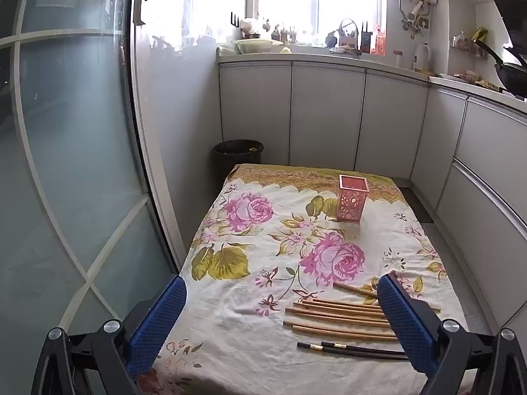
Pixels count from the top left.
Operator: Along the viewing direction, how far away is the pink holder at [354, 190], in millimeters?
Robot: 586 millimeters
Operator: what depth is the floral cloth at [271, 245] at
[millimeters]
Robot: 552 millimeters
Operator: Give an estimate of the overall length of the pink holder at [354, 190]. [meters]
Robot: 0.13 meters
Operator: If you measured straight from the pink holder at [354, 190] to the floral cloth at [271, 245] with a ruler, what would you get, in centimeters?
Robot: 25 centimeters
